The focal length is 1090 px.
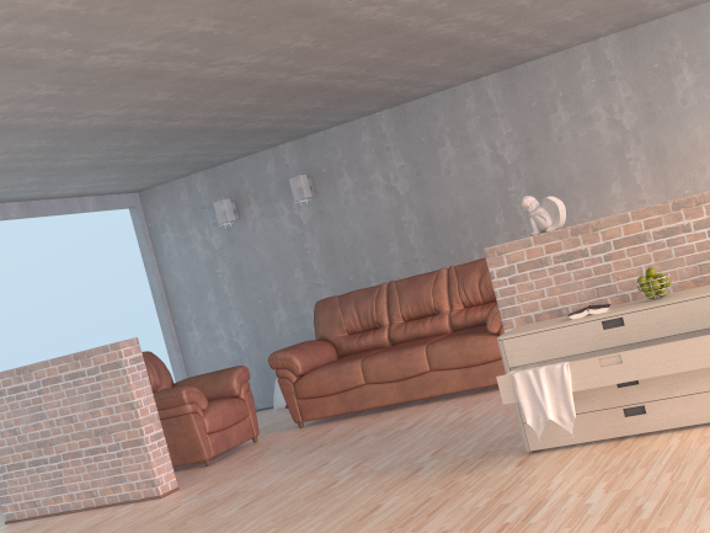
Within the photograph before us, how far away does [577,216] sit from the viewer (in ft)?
30.7

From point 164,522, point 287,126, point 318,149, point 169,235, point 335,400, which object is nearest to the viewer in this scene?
point 164,522

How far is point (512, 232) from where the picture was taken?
31.6 feet

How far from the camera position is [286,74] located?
721 cm

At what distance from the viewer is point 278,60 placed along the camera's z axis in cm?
674

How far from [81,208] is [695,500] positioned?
7.74 metres

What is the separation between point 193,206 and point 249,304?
1.15m

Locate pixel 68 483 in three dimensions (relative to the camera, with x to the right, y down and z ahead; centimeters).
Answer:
(-196, 148, 737)

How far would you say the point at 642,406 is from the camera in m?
5.20

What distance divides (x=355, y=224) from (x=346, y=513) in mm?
5362

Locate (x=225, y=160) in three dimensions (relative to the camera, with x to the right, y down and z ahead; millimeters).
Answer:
(-1249, -1018, 10629)

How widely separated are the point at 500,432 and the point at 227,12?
2781mm

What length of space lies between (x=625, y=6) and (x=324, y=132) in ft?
10.8

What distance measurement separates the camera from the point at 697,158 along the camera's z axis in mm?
8899

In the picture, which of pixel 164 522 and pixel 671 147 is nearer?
pixel 164 522

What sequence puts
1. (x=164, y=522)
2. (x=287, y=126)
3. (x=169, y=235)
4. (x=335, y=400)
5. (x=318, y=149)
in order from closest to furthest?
(x=164, y=522), (x=335, y=400), (x=287, y=126), (x=318, y=149), (x=169, y=235)

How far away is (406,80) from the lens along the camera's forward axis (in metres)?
8.72

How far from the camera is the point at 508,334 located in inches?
216

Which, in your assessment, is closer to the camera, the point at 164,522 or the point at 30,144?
the point at 164,522

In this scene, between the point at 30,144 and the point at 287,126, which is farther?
the point at 287,126

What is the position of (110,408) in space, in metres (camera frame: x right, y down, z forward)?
(-1.61, 0.93, 7.14)

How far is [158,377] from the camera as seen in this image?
8673 millimetres

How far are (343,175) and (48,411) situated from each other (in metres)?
3.97
